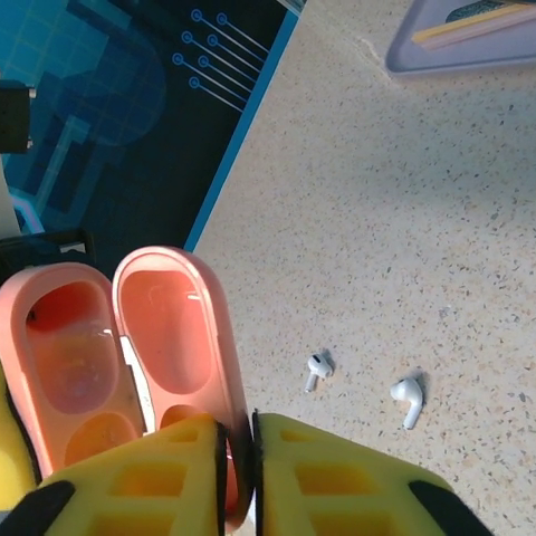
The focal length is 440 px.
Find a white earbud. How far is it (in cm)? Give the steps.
Position in the image: (405, 391)
Opposite edges: (402, 381), (417, 420)
Apparent size = √((417 − 402)² + (420 − 381)²) = 42 px
Real size ≈ 2.7 cm
Depth = focal length × real size ÷ apparent size = 440 × 2.7 ÷ 42 = 28.3 cm
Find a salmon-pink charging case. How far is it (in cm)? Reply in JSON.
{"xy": [64, 324], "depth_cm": 9.7}
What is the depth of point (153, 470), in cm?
6.9
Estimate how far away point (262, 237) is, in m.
0.53
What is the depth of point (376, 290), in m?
0.35
